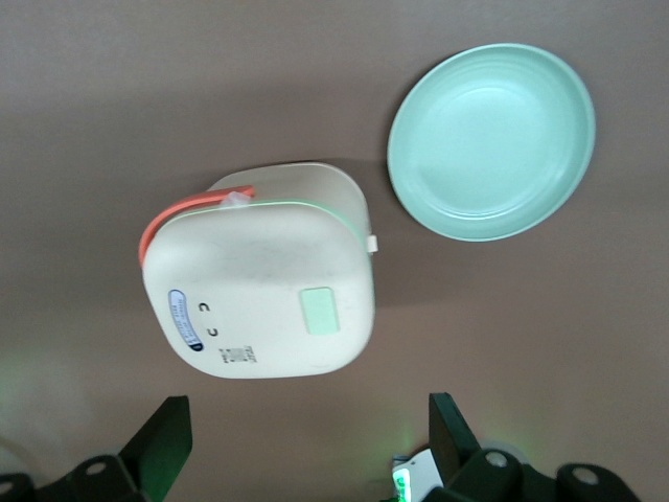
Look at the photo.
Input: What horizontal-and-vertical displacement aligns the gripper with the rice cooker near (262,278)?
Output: Move the gripper 50 millimeters left and 13 millimeters up.
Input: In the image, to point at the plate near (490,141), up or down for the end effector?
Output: Shift up, then it points at the plate near (490,141).
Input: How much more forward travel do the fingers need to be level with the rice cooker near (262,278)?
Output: 158 millimeters or so.
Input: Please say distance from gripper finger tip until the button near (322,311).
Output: 163 millimeters from the fingertips.
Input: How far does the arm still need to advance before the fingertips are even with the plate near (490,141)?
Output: 282 millimeters.
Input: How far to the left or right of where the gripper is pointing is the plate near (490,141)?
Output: 166 millimeters right.
